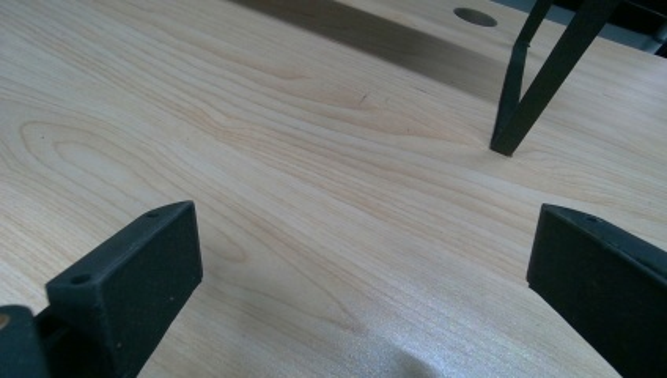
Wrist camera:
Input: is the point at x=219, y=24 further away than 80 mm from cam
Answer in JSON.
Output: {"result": true}
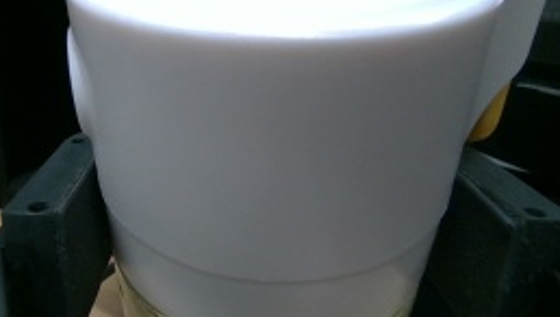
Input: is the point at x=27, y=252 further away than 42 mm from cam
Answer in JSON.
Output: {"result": true}
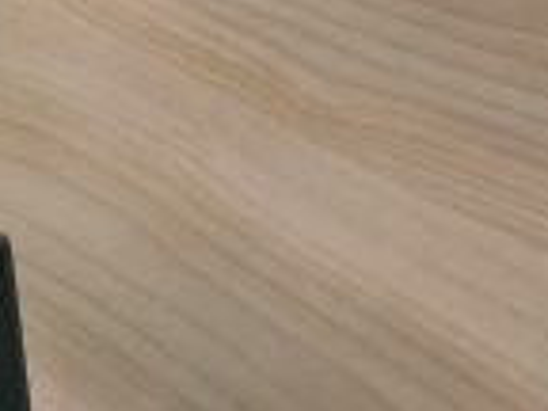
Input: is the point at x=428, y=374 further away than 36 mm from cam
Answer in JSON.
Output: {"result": true}
